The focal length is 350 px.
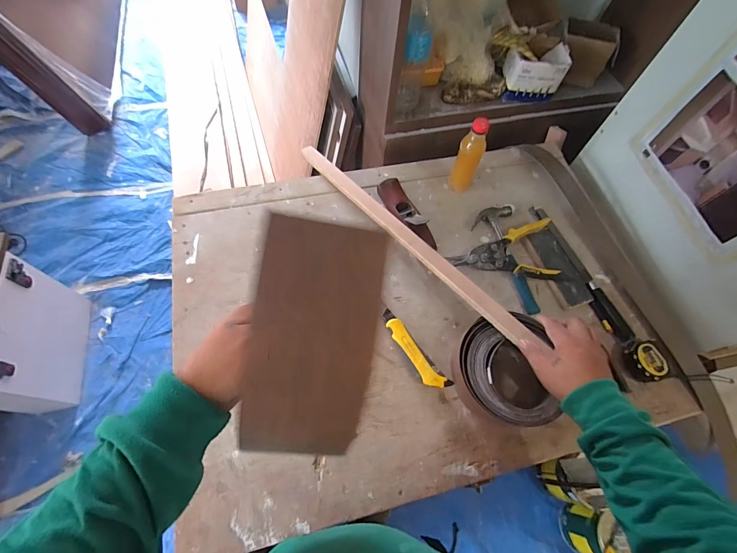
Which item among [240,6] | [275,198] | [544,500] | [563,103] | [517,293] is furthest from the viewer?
[240,6]

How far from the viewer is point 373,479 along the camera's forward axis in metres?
0.547

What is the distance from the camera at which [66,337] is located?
4.115 feet

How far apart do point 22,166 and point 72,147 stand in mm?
225

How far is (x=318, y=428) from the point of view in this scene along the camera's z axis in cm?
16.1

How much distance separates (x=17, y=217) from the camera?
59.41 inches

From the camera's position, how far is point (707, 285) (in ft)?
2.192

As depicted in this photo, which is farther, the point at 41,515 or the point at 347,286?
the point at 41,515

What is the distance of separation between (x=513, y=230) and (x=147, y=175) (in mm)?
1713

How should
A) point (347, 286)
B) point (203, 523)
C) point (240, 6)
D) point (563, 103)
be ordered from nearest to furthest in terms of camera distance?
point (347, 286), point (203, 523), point (563, 103), point (240, 6)

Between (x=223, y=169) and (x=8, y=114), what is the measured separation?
114.6 centimetres

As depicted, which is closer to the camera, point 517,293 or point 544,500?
point 517,293

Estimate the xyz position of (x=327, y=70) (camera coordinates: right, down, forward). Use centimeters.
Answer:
(-10.9, -54.1, 92.1)

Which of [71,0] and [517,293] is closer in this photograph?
[517,293]

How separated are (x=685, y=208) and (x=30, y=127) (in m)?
2.599

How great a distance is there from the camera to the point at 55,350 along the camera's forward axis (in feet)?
3.942

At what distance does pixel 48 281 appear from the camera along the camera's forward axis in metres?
1.184

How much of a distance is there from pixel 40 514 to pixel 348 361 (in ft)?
0.842

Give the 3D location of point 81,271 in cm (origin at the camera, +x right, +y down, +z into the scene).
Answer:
(-116.7, -1.8, 142.5)

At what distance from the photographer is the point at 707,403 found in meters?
0.621

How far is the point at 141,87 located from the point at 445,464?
234.2cm

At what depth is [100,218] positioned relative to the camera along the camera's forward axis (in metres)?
1.551

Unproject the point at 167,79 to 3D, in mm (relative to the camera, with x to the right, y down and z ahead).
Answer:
(-1108, -1085, 1931)
